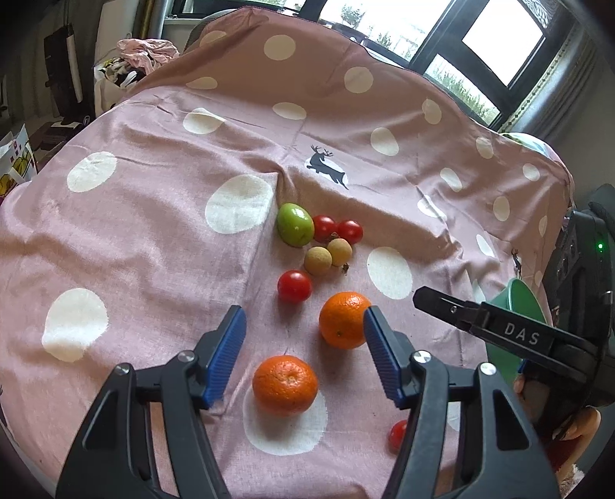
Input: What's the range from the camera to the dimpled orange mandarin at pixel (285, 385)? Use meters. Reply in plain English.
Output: The camera is separated from the dimpled orange mandarin at pixel (285, 385) by 0.123 meters.
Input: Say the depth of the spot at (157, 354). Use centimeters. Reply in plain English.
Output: The depth of the spot at (157, 354) is 11.6 centimeters.
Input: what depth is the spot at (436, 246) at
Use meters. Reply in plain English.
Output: The depth of the spot at (436, 246) is 0.291 meters.
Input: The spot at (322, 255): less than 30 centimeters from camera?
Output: yes
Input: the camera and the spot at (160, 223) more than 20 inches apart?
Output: no
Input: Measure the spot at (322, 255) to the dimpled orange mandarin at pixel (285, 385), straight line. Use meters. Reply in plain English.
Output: The direct distance between the spot at (322, 255) and the dimpled orange mandarin at pixel (285, 385) works out to 0.118 meters.
